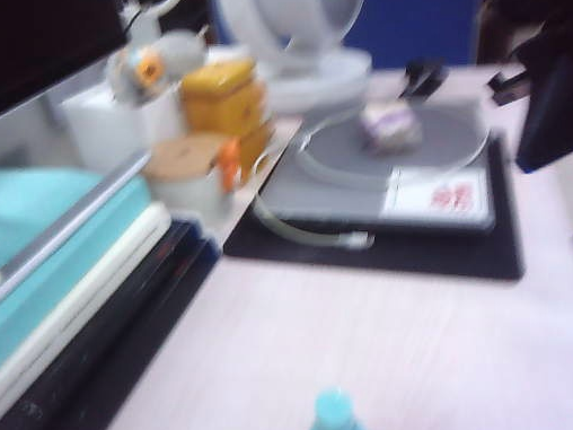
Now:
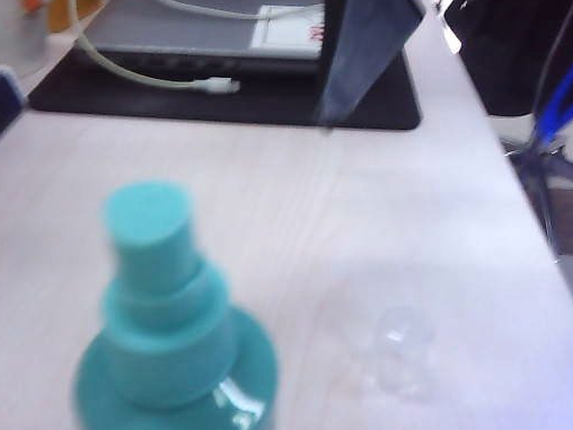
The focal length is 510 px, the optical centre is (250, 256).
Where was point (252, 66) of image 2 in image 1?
[383, 227]
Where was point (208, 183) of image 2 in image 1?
[350, 323]
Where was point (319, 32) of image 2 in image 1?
[439, 198]
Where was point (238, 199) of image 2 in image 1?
[372, 337]
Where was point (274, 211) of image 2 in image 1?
[399, 349]
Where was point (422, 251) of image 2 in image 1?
[513, 390]
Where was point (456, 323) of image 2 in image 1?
out of view
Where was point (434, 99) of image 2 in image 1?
[537, 252]
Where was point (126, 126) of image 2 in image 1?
[290, 273]
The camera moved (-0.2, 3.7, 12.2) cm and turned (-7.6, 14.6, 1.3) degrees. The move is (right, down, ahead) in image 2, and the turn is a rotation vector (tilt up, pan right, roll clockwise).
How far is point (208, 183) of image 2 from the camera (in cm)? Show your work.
Match in image 1: (350, 323)
Lens distortion: small
Corrected for the turn = (350, 323) rotated by (7.6, -14.6, -1.3) degrees = (219, 253)
Shift in y = 253 - 183 = 70 px
Pixels from centre = 253 - 256 = -3 px
Depth = (focal length × move down - pixels from centre × move ahead) / shift = (510 × 3.7 - (-3) × 12.2) / 70 = (1887 - (-36.6)) / 70 = 1923.6 / 70 = 27.5 cm
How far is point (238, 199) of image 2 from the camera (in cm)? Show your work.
Match in image 1: (372, 337)
Lens distortion: small
Corrected for the turn = (372, 337) rotated by (7.6, -14.6, -1.3) degrees = (240, 266)
Shift in y = 266 - 199 = 67 px
Pixels from centre = 266 - 256 = 10 px
Depth = (focal length × move down - pixels from centre × move ahead) / shift = (510 × 3.7 - 10 × 12.2) / 67 = (1887 - 122) / 67 = 1765 / 67 = 26.3 cm
